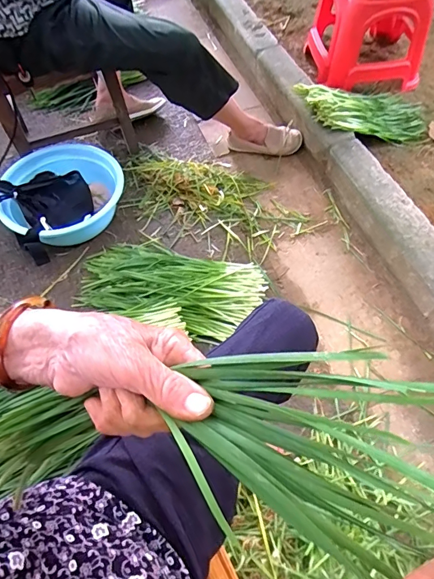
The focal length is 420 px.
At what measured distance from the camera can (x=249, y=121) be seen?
3.850ft

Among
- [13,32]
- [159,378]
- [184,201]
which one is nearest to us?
[159,378]

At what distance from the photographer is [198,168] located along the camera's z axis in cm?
116.5

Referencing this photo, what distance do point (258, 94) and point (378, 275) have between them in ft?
2.605

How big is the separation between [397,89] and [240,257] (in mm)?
812

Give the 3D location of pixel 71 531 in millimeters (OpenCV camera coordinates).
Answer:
(-115, 192, 339)

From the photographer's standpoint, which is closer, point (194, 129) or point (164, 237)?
point (164, 237)

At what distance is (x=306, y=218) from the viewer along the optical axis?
113.5 cm

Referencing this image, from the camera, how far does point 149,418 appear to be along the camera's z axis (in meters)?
0.241

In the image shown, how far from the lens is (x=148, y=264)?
97.7cm

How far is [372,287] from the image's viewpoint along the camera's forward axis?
1016mm

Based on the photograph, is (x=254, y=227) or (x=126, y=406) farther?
(x=254, y=227)

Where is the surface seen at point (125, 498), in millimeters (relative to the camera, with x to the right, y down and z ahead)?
(-85, 194, 396)

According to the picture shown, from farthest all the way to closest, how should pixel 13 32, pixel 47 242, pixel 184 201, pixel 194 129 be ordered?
pixel 194 129 > pixel 184 201 > pixel 47 242 > pixel 13 32

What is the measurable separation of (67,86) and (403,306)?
1.148 m

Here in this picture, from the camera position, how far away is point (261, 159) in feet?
4.132

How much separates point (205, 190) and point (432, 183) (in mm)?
617

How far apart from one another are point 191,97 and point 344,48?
511 mm

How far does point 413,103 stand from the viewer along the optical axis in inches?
51.22

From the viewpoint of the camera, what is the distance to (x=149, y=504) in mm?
398

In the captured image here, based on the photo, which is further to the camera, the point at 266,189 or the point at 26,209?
the point at 266,189

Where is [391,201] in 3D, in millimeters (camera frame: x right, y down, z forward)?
(420, -213, 994)

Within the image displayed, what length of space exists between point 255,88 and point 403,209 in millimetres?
732
